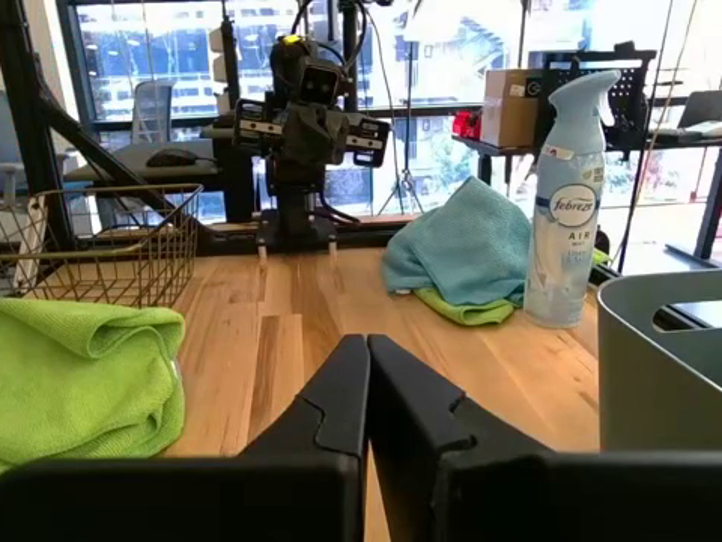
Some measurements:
The approach-axis offset between the TCP and the folded green towel at (47, 383) is 8 inches.
To bring the tool in line with the bottle at (564, 197), nudge it right.
To be level with the bottle at (564, 197), the gripper must still advance 14 inches.
To face the folded green towel at (47, 383) head-on, the hand should translate 8 inches to the left and 6 inches down.
